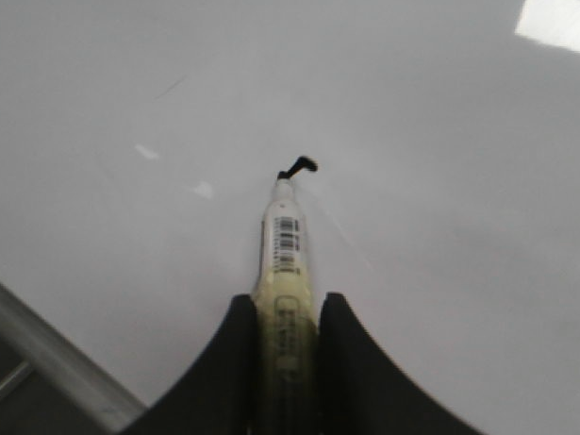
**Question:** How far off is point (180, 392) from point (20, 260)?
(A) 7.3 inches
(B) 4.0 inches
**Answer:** A

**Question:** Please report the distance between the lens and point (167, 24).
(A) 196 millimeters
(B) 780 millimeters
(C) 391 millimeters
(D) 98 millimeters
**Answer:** A

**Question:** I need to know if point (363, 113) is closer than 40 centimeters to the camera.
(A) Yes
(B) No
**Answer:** A

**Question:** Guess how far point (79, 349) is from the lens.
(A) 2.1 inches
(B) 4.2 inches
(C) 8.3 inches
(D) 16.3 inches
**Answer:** C

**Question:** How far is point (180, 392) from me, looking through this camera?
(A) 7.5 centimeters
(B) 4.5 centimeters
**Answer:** A

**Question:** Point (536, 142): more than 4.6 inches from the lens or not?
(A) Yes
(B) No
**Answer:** A

